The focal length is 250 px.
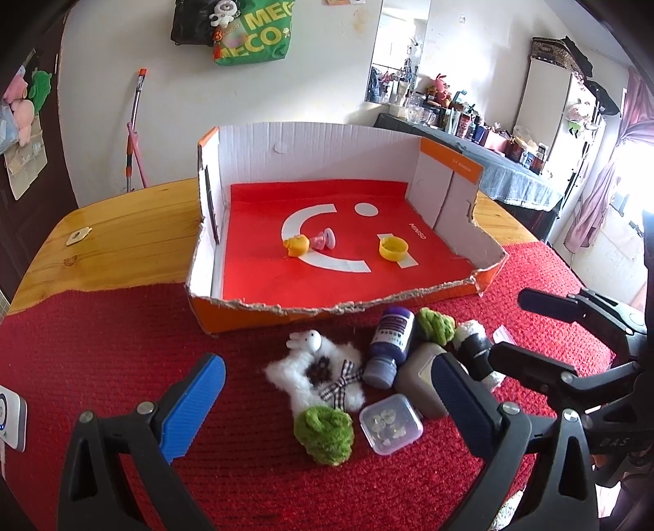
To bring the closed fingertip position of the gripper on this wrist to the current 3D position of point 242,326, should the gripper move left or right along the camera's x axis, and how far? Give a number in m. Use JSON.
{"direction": "left", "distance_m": 0.059}

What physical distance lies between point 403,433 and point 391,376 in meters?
0.038

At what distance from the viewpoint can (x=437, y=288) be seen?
0.161 m

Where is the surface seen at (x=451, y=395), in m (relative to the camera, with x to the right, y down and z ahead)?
(0.049, 0.045, 0.084)

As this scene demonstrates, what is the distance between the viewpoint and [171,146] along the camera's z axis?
37.97 inches

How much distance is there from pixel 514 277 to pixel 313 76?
4.096 feet

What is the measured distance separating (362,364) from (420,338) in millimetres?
49

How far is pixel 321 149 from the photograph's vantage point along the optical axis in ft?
0.959

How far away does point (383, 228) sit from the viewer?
30.0 centimetres

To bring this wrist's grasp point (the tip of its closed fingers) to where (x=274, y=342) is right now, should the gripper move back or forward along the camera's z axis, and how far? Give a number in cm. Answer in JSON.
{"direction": "forward", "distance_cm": 4.6}

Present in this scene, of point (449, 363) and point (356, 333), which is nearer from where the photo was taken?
point (449, 363)

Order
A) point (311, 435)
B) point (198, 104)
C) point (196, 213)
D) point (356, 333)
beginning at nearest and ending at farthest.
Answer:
1. point (311, 435)
2. point (356, 333)
3. point (196, 213)
4. point (198, 104)

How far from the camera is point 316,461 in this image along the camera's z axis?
0.113 meters

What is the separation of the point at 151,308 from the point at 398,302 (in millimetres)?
211

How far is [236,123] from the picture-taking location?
3.311 feet

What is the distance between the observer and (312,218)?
11.74 inches

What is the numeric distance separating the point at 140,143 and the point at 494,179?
1699mm

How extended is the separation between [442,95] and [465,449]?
62.26 inches

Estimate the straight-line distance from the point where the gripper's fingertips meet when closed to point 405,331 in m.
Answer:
0.064

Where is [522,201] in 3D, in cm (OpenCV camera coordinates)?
(100.4, -41.9, 95.7)

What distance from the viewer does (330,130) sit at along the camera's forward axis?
0.278 metres

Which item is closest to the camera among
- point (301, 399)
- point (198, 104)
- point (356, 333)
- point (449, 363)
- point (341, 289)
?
point (449, 363)

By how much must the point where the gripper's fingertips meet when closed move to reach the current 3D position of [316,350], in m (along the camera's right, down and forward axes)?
(-0.007, 0.010, 0.029)

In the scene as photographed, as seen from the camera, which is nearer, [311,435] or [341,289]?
[311,435]

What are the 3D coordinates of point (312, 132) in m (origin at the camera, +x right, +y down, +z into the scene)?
(-0.019, -0.187, 0.274)

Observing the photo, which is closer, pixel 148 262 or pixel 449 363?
pixel 449 363

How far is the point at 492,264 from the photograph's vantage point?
219 millimetres
